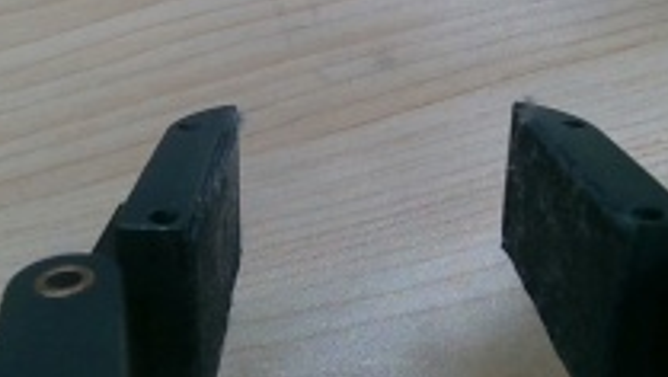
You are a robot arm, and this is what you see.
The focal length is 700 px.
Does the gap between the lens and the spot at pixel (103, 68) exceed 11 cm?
yes
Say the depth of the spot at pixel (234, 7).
approx. 17.7 cm
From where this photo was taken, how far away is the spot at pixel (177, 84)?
approx. 16.4 cm
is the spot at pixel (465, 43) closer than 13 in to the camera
yes
